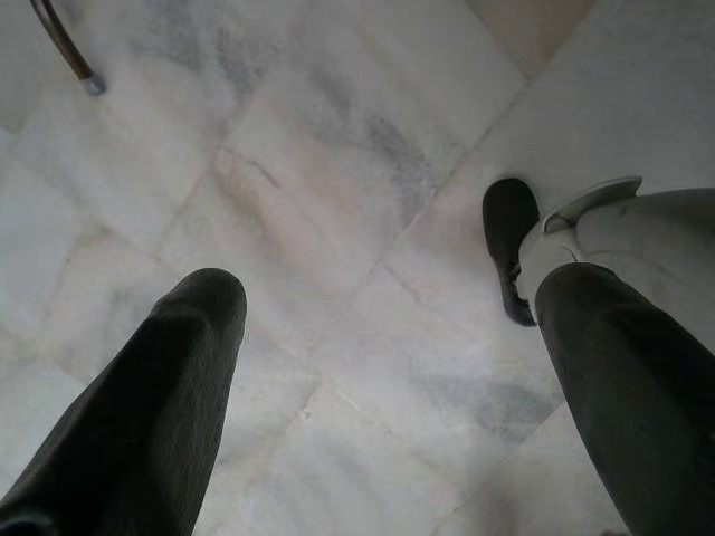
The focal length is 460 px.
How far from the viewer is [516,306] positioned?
0.566 metres

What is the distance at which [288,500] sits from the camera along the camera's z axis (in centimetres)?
68.1

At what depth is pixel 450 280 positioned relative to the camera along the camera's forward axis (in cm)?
60.2

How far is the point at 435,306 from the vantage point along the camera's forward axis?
60.9 cm

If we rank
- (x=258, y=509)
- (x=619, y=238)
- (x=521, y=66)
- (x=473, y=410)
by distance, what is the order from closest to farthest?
(x=619, y=238) < (x=521, y=66) < (x=473, y=410) < (x=258, y=509)

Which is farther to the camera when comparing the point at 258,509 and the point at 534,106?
the point at 258,509

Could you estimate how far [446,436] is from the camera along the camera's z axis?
0.634 meters

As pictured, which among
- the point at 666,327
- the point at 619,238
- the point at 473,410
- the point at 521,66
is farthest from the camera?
the point at 473,410

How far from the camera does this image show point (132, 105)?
62.4cm

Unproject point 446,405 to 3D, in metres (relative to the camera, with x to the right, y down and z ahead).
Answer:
(0.119, 0.192, 0.627)

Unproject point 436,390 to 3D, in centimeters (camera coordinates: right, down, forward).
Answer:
(10.4, 16.9, 62.6)

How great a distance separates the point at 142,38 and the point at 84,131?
155 millimetres

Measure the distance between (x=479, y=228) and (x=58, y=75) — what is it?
24.57 inches

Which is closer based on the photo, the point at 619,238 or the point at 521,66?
the point at 619,238

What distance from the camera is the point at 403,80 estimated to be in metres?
0.576

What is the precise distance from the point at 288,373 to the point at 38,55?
57.4cm

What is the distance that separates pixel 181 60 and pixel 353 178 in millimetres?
285

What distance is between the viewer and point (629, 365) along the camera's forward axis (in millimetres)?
69

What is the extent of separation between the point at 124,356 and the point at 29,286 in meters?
0.784

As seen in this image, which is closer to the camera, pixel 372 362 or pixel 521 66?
pixel 521 66

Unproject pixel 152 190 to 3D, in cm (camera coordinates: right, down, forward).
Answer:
(-29.5, -11.0, 63.7)

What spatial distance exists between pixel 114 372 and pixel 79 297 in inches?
28.80

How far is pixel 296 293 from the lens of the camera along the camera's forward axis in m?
0.631
